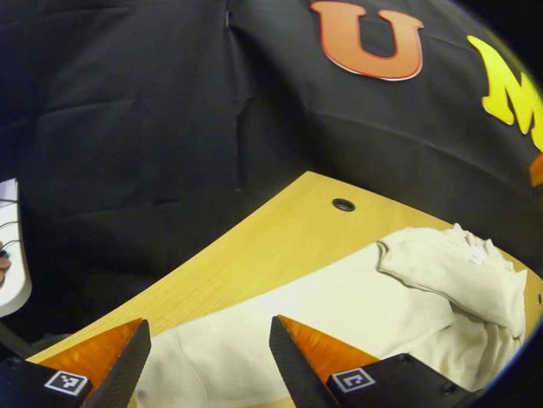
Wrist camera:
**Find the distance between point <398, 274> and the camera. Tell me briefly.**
302 mm from the camera.

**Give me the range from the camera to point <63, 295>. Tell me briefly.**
Roughly 663 mm.

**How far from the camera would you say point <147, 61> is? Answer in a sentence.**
I'd estimate 525 mm.

